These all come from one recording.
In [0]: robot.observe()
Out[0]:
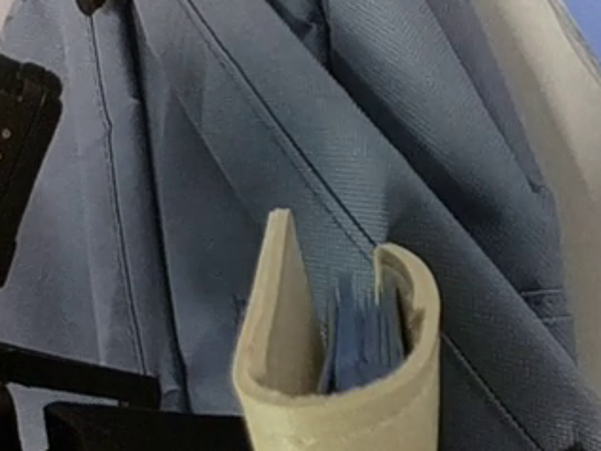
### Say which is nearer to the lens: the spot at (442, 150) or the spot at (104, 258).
the spot at (442, 150)

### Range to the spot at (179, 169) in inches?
roughly 9.4 inches

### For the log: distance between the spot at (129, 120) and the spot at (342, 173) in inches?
roughly 5.1 inches

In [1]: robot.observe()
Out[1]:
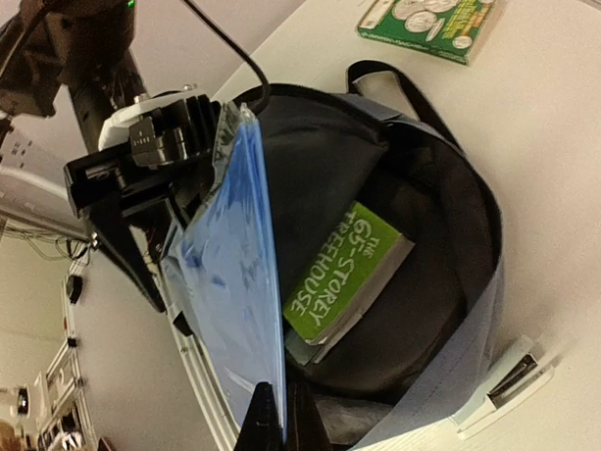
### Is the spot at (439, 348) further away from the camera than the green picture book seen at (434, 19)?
no

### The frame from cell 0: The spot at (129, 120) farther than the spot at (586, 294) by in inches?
roughly 3.8 inches

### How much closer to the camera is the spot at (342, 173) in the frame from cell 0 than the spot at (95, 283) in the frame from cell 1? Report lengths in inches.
22.4 inches

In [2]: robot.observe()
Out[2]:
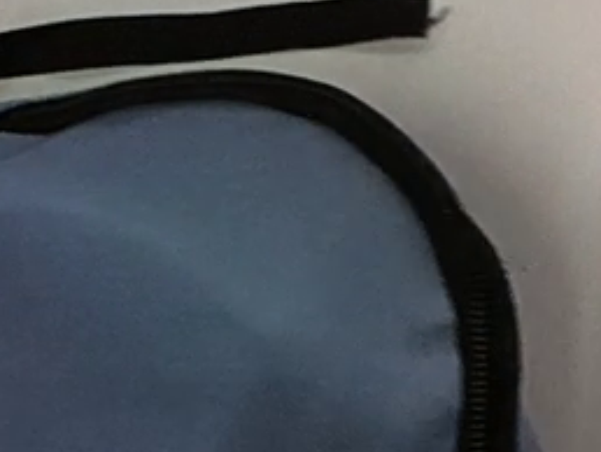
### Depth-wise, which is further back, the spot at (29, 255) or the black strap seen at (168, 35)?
the black strap seen at (168, 35)

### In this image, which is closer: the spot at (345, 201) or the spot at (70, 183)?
the spot at (345, 201)

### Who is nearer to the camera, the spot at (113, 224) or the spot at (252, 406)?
the spot at (252, 406)

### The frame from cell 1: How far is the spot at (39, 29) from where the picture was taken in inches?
roughly 5.3 inches

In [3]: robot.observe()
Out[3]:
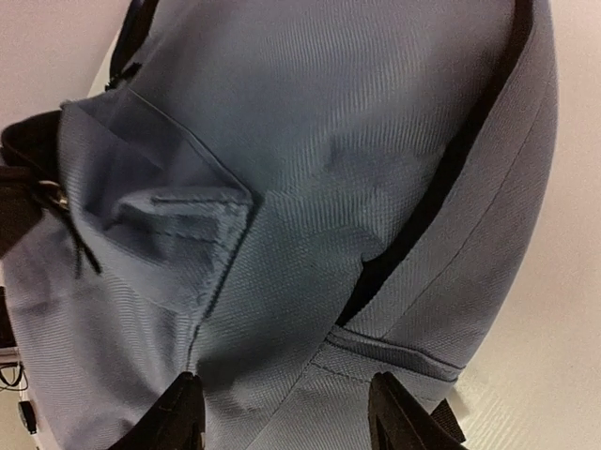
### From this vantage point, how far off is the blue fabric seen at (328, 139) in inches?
roughly 3.1 inches

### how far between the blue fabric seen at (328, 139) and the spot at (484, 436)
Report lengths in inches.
roughly 7.5 inches

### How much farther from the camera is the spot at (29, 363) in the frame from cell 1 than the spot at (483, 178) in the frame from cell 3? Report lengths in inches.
47.9 inches

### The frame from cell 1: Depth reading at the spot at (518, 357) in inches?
roughly 9.2 inches

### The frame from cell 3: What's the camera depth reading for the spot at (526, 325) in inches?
roughly 5.5 inches

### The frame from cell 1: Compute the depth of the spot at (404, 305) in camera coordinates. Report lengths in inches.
roughly 12.3 inches

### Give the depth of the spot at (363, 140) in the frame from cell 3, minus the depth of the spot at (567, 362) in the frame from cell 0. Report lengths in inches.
-1.8 inches

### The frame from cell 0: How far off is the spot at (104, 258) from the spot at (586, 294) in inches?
roughly 7.3 inches

